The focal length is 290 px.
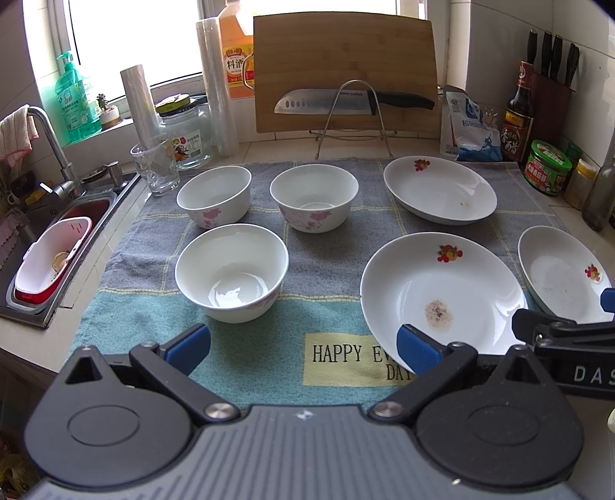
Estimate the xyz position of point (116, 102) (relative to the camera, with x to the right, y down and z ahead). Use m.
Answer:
(-0.544, -0.449, 0.612)

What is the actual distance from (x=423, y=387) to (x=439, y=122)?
0.603 m

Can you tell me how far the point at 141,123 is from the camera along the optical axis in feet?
1.611

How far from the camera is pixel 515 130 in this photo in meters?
0.435

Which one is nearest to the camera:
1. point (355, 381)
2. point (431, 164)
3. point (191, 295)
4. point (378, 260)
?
point (355, 381)

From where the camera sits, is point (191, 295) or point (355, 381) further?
point (191, 295)

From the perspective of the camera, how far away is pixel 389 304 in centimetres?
27.6

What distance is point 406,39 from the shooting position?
16.15 inches

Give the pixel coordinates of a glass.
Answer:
[155,165]

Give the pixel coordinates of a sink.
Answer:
(25, 236)

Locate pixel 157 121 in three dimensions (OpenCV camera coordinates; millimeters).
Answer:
(-311, -288, 502)

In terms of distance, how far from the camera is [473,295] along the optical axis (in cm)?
27.6

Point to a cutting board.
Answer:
[346,69]

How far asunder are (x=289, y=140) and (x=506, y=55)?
22.42 inches

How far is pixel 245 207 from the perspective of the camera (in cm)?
38.5

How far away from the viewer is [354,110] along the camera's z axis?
1.551 feet

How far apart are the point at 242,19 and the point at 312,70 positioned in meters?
0.202

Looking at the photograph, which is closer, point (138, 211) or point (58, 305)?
point (58, 305)

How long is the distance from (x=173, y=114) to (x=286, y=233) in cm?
34.8

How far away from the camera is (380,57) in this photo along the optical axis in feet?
1.417
